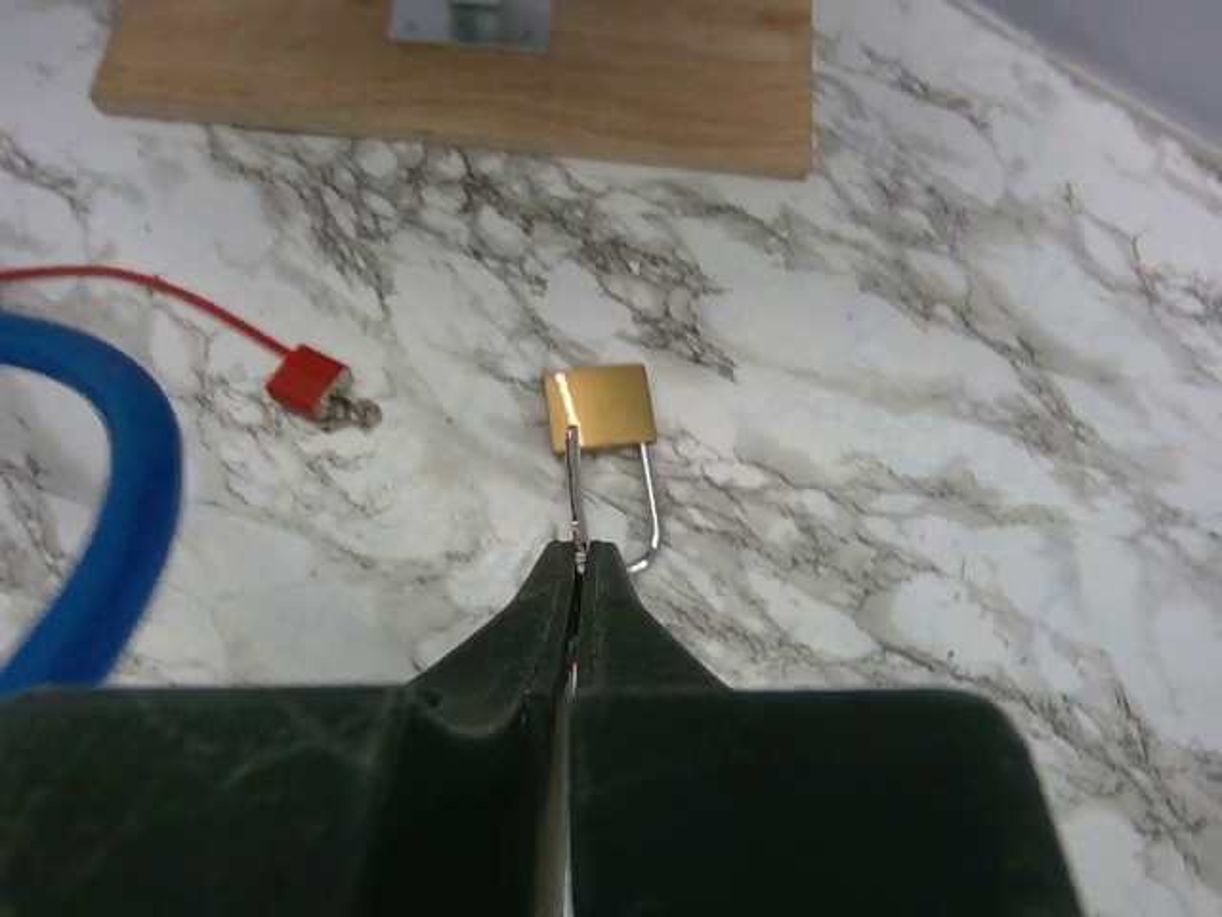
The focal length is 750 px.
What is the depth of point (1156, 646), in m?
0.40
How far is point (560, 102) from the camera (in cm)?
46.4
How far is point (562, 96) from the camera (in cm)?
46.5
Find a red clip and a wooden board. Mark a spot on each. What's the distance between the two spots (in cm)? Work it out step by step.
Red clip: at (312, 377), depth ≈ 39.8 cm
Wooden board: at (478, 77), depth ≈ 46.5 cm
Difference in the image plane ≈ 20.9 cm
Depth difference = 46.5 − 39.8 = 6.7 cm
Straight-line distance = √(difference in the image plane² + depth difference²) = √(20.9² + 6.7²) = 21.9 cm
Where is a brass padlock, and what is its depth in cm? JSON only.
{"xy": [600, 407], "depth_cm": 40.7}
